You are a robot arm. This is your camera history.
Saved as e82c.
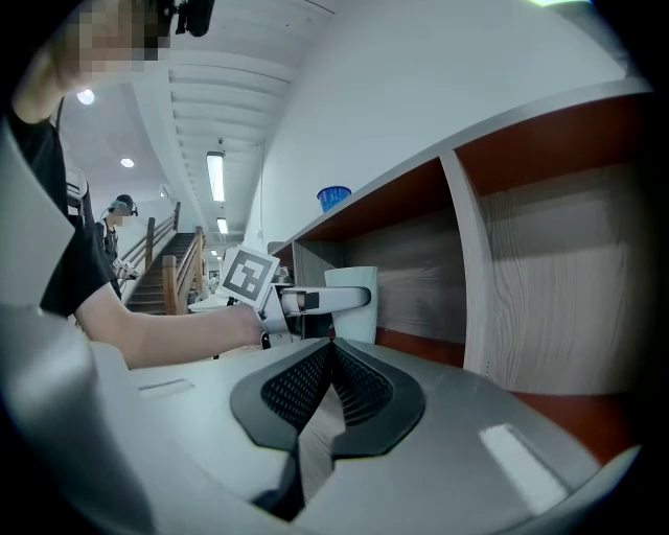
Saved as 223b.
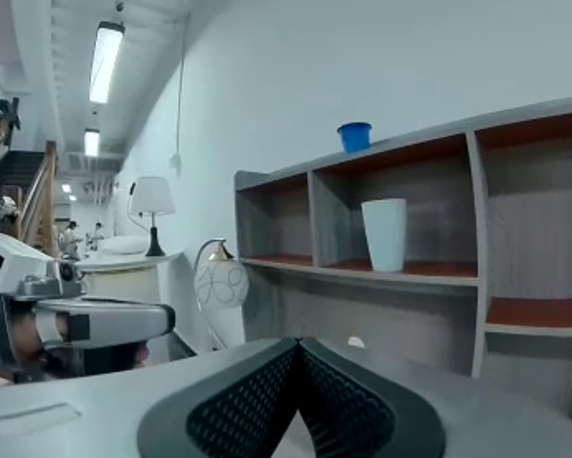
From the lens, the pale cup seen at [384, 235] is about 39.6 centimetres away.
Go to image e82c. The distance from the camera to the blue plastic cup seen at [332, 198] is 28.7 centimetres.
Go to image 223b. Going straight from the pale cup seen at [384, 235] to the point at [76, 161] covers 462.0 centimetres.
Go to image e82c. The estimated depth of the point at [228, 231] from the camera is 365.8 centimetres.
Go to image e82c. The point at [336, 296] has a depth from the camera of 18.6 centimetres.
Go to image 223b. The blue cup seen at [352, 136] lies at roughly 47.1 centimetres from the camera.
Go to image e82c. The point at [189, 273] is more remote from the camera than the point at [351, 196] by 247.1 centimetres.
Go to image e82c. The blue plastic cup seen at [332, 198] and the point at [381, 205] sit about 12.7 centimetres from each other.
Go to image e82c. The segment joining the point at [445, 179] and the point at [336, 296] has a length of 17.3 centimetres.
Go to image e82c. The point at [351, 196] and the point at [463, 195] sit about 12.4 centimetres from each other.
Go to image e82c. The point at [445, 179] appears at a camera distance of 12.4 centimetres.
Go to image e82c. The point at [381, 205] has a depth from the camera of 19.0 centimetres.
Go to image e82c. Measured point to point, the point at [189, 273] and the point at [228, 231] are 148.6 centimetres apart.
